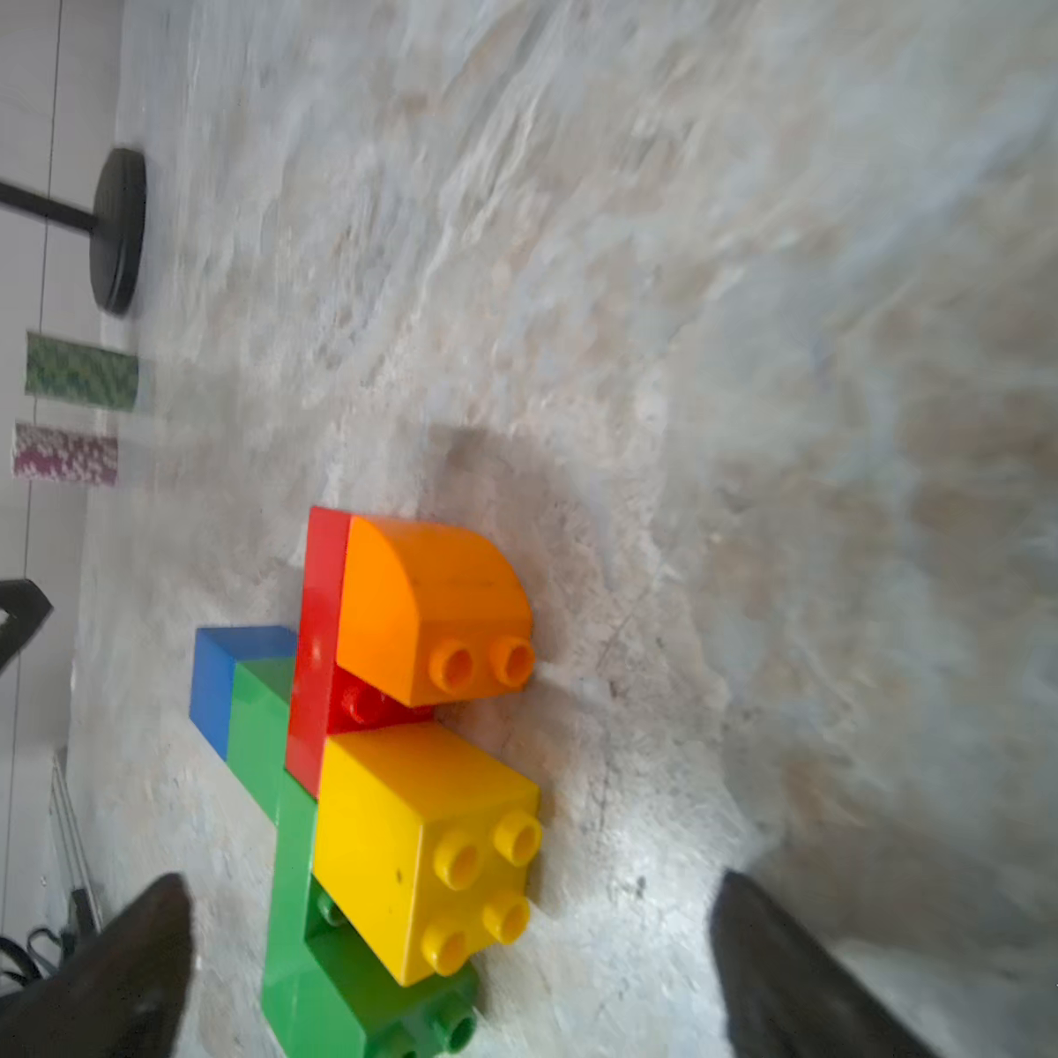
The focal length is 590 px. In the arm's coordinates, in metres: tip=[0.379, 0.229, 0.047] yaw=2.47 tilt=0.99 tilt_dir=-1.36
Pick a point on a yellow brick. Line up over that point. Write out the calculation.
Yellow brick: pixel (426, 813)
Going straight down, the gripper lands at: (594, 844)
Gap right in the image ≈ -0.015 m
Gap up in the image ≈ 0.008 m
Image right, in the arm's axes = (cos(yaw), sin(yaw)) = (cos(2.47), sin(2.47)) = (-0.783, 0.622)
Image up, in the arm's axes = (-sin(yaw), cos(yaw)) = (-0.622, -0.783)
Move = gap right · image right + gap up · image up = -0.015 · (-0.783, 0.622) + 0.008 · (-0.622, -0.783) = (0.007, -0.016) m
Goal = tip + move = (0.379, 0.229) + (0.007, -0.016) = (0.386, 0.213) m
Length of the move = √(0.007² + (-0.016)²) = 0.017 m
Lined up before moving (within 0.02 m)? 0.017 < 0.02, so yes
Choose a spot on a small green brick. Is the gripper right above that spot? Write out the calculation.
Small green brick: pixel (261, 677)
Going straight down, the gripper lands at: (594, 844)
Gap right in the image ≈ -0.096 m
Gap up in the image ≈ 0.026 m
Image right, in the arm's axes = (cos(yaw), sin(yaw)) = (cos(2.47), sin(2.47)) = (-0.783, 0.622)
Image up, in the arm's axes = (-sin(yaw), cos(yaw)) = (-0.622, -0.783)
Move = gap right · image right + gap up · image up = -0.096 · (-0.783, 0.622) + 0.026 · (-0.622, -0.783) = (0.059, -0.080) m
Goal = tip + move = (0.379, 0.229) + (0.059, -0.080) = (0.438, 0.149) m
Length of the move = √(0.059² + (-0.080)²) = 0.099 m
Lined up (within 0.02 m)? 0.099 ≥ 0.02, so no
